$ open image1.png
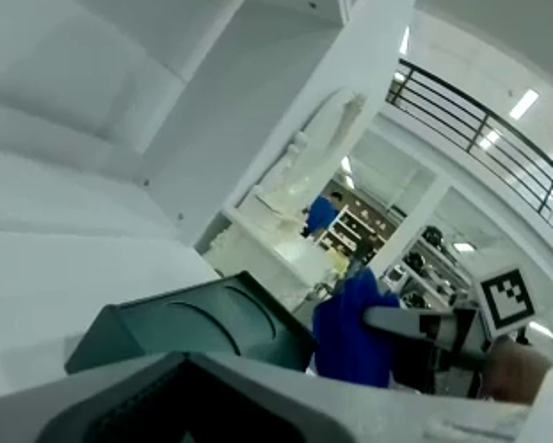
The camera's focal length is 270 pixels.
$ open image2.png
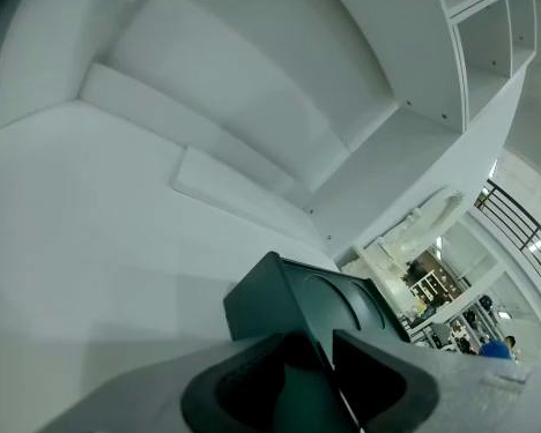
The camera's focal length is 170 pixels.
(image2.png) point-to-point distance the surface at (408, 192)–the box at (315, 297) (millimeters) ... 401
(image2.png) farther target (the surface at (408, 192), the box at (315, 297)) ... surface at (408, 192)
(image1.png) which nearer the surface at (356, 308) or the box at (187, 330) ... box at (187, 330)
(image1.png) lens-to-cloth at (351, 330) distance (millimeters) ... 320
